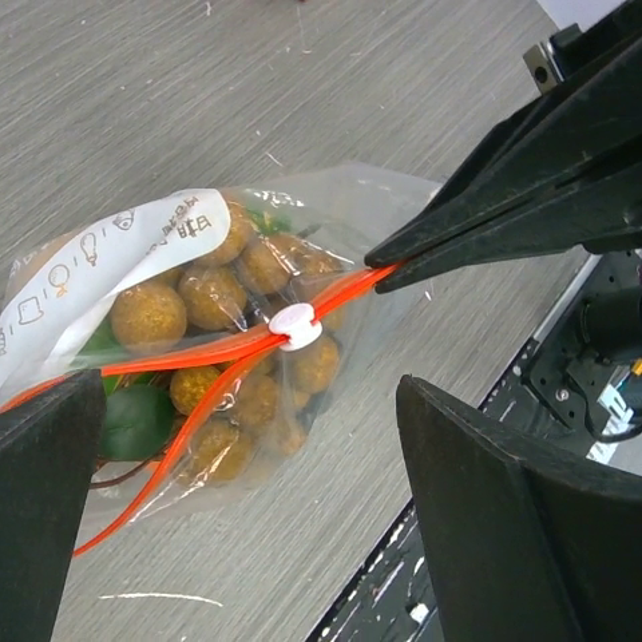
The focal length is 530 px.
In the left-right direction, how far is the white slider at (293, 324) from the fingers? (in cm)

Roughly 1.4 cm to the right for the white slider at (293, 324).

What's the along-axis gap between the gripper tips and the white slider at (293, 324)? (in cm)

Approx. 2.5 cm.

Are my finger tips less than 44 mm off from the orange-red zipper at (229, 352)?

Yes.

